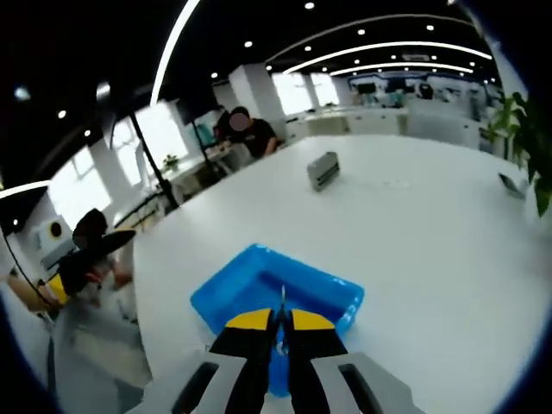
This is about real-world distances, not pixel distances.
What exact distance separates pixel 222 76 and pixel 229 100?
0.693 metres

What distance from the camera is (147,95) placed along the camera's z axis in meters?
2.361

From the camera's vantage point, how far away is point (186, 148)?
3547 mm

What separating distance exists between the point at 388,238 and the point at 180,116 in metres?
2.166

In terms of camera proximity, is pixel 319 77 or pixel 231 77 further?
pixel 319 77

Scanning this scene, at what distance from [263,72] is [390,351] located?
14.596 ft

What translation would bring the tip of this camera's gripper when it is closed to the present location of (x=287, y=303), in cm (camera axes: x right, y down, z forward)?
(0.8, 4.4, 9.2)

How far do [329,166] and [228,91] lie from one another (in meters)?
4.618

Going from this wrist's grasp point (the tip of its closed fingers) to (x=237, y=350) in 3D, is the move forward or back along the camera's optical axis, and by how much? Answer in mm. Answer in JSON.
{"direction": "back", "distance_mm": 68}

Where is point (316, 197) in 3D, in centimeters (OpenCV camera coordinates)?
(9.0, -5.4, 43.0)

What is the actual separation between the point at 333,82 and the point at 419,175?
679.3 cm

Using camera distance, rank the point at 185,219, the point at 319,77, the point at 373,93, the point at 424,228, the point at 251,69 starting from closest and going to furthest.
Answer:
1. the point at 424,228
2. the point at 185,219
3. the point at 251,69
4. the point at 373,93
5. the point at 319,77

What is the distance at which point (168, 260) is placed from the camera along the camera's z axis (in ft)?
1.281

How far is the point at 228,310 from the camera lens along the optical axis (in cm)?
22.5

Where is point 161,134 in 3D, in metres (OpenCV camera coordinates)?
(-2.549, -1.868, 3.084)

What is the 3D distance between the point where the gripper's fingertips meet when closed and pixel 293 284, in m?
0.110

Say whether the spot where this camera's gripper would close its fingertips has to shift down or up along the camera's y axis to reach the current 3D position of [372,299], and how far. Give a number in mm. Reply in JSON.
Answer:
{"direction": "down", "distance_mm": 35}

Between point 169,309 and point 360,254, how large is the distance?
33.3cm

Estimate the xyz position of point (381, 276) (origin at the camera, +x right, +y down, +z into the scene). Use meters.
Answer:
(0.138, 0.075, 0.208)

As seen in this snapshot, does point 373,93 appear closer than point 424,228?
No

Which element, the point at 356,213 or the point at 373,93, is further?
the point at 373,93

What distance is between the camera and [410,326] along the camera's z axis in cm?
13.8

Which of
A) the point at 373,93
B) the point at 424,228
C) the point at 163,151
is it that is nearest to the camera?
the point at 424,228

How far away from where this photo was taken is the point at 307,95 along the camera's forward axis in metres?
4.717

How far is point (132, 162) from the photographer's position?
281.7 centimetres

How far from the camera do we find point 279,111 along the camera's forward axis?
361.6cm

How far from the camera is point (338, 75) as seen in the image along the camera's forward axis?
15.928 feet
